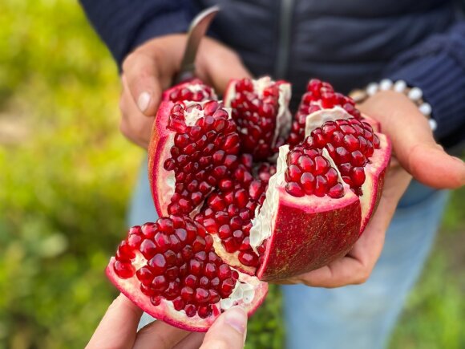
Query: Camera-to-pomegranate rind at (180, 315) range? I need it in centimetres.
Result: The pomegranate rind at (180, 315) sits about 48.7 cm away.
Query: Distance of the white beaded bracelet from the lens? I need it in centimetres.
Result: Around 59.6 cm.
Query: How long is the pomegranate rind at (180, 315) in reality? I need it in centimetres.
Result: 8.6 cm.
